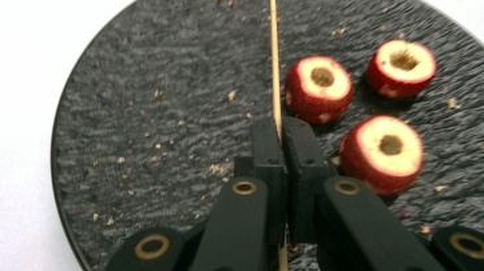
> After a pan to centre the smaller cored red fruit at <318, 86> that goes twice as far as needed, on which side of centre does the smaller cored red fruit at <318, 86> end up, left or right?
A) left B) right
A) left
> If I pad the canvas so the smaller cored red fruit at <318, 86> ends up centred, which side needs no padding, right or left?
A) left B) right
A) left
